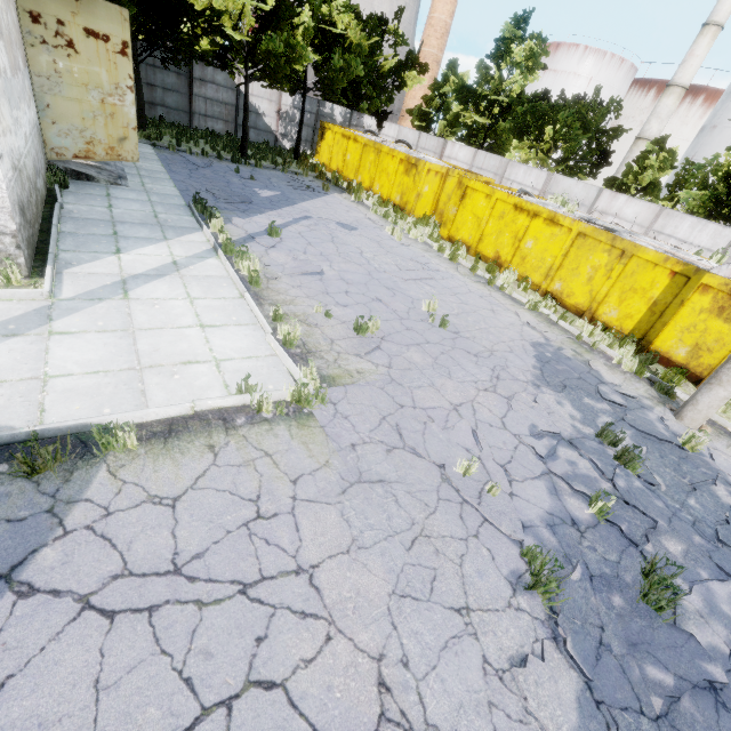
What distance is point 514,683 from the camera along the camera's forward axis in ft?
10.3

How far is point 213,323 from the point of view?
251 inches

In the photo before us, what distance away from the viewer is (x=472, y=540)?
418 centimetres

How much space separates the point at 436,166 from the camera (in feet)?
56.9

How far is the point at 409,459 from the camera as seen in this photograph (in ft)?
16.3

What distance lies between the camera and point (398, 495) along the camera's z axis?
14.5 ft

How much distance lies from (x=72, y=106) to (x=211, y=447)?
11.6 metres

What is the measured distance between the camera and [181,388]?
4.93 m

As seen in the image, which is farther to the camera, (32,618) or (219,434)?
(219,434)

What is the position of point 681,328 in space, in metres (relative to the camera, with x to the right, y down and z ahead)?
(8.61, -1.01, 9.97)

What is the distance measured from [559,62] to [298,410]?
203 feet

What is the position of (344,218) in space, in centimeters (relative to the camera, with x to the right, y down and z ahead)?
(-87, -604, 1504)

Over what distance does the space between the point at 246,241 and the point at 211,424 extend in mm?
6978

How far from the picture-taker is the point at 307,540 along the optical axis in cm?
369

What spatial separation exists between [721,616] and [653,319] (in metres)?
8.63

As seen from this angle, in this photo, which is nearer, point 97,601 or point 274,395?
point 97,601

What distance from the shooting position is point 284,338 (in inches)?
248

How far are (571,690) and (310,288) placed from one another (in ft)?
25.6

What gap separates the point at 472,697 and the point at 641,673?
1833mm

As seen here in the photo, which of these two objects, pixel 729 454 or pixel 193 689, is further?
pixel 729 454

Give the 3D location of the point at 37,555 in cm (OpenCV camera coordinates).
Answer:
(-270, 156, 300)

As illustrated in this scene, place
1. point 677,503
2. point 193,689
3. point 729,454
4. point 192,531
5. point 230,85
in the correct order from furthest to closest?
1. point 230,85
2. point 729,454
3. point 677,503
4. point 192,531
5. point 193,689

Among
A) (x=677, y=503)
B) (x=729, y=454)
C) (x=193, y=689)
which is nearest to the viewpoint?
(x=193, y=689)
